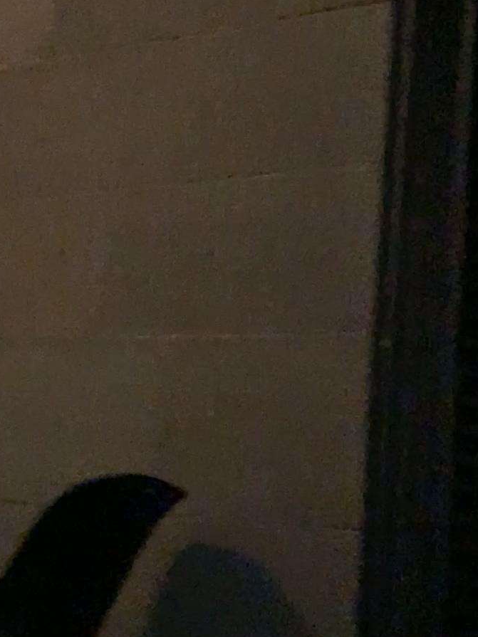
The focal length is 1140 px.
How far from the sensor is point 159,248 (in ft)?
6.48

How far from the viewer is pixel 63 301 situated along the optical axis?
6.79ft

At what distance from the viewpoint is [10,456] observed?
2.09 meters

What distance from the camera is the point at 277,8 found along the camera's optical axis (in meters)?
1.93

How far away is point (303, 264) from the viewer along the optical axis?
1819 millimetres

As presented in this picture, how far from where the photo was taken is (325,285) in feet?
5.88

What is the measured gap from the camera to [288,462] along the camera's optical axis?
5.82ft

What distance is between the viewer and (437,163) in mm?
1947

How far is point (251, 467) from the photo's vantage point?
1806mm

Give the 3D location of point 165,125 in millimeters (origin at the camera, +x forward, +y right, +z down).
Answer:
(2015, -129, -339)
